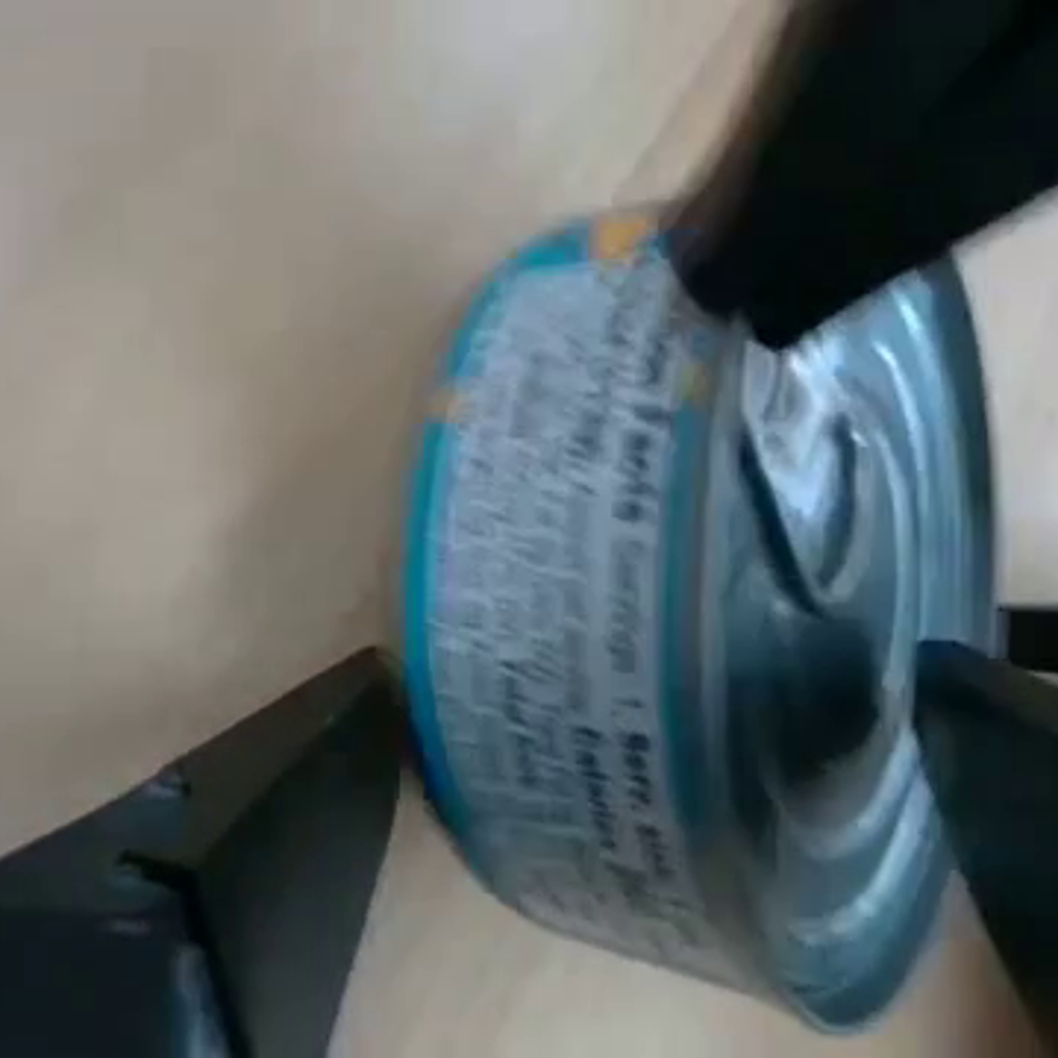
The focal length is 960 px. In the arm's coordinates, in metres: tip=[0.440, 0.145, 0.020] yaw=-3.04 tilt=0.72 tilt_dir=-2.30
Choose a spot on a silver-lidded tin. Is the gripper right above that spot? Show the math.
Silver-lidded tin: at (703, 527)
Spot straight below the gripper: (655, 688)
Gap right in the image ≈ -0.022 m, after correcting for the viewing angle (in raw pixels, the point is right of the landing spot)
Gap up in the image ≈ 0.014 m
Image right, in the arm's axes = (cos(yaw), sin(yaw)) = (cos(-3.04), sin(-3.04)) = (-0.995, -0.101)
Image up, in the arm's axes = (-sin(yaw), cos(yaw)) = (0.101, -0.995)
Move = gap right * image right + gap up * image up = -0.022 * (-0.995, -0.101) + 0.014 * (0.101, -0.995) = (0.023, -0.012) m
Goal = tip + move = (0.440, 0.145) + (0.023, -0.012) = (0.463, 0.133) m
Distance to move = sqrt(0.023^2 + (-0.012)^2) = 0.026 m
Lined up (within 0.02 m)? 0.026 >= 0.02, so no
